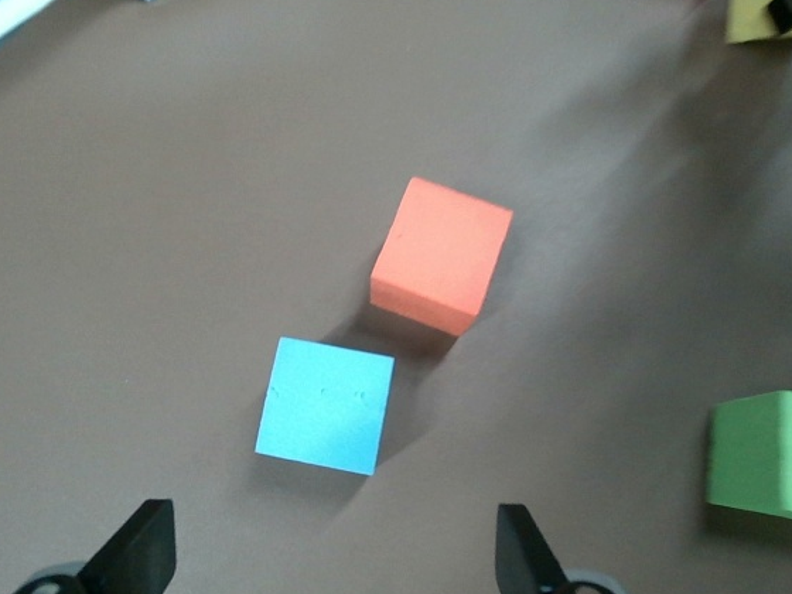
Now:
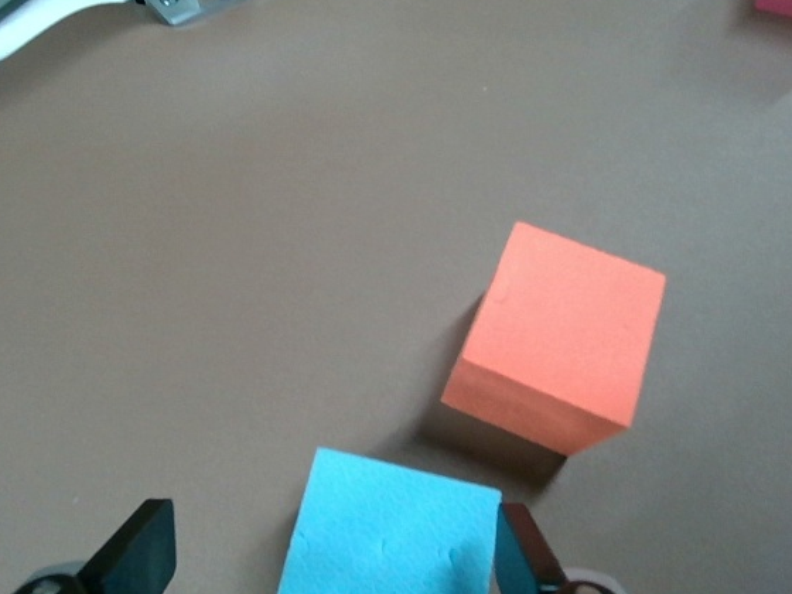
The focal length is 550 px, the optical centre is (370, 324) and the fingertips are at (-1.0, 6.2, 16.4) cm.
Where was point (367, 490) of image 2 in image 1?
[311, 361]
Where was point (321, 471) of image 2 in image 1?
[283, 351]
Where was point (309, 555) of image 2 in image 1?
[277, 400]
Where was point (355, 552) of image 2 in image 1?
[305, 397]
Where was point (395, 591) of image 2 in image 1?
[328, 418]
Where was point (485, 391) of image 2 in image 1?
[393, 296]
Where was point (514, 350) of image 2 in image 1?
[406, 269]
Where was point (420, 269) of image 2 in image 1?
[356, 204]
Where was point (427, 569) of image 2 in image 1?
[348, 404]
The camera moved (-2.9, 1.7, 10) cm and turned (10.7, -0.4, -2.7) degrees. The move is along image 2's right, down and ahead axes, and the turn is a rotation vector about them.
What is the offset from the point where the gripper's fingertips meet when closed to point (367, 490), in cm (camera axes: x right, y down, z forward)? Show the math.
Match in image 1: (311, 361)
Lens distortion: small
With the camera's turn undone = (311, 361) rotated by (-10.7, 0.4, 2.7) degrees = (309, 464)
Shift in x = 309 - 367 = -58 px
Pixels from centre = 309 - 370 = -61 px
Depth = (focal length · move right - pixels from centre · move ahead) / shift = (550 · (-2.9) - (-61) · 10) / (-58) = (-1595 - (-610)) / (-58) = -985 / (-58) = 17.0 cm
Right of the camera = (x - centre x) · depth / focal length = (367 - 370) · 17.0 / 550 = -0.1 cm
Down from the camera = (y - centre y) · depth / focal length = (490 - 324) · 17.0 / 550 = 5.1 cm
Offset = (right, down, depth) - fingertips = (-0.1, 5.1, 17.0) - (-1.0, 6.2, 16.4) = (0.9, -1.1, 0.6) cm
Between the fingers? maybe
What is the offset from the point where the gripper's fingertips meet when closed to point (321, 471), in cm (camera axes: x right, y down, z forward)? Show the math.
Match in image 1: (283, 351)
Lens distortion: small
With the camera's turn undone = (283, 351) rotated by (-10.7, 0.4, 2.7) degrees = (281, 452)
Shift in x = 281 - 321 = -40 px
Pixels from centre = 281 - 370 = -89 px
Depth = (focal length · move right - pixels from centre · move ahead) / shift = (550 · (-2.9) - (-89) · 10) / (-40) = (-1595 - (-890)) / (-40) = -705 / (-40) = 17.6 cm
Right of the camera = (x - centre x) · depth / focal length = (321 - 370) · 17.6 / 550 = -1.6 cm
Down from the camera = (y - centre y) · depth / focal length = (471 - 324) · 17.6 / 550 = 4.7 cm
Offset = (right, down, depth) - fingertips = (-1.6, 4.7, 17.6) - (-1.0, 6.2, 16.4) = (-0.6, -1.5, 1.2) cm
Between the fingers? maybe
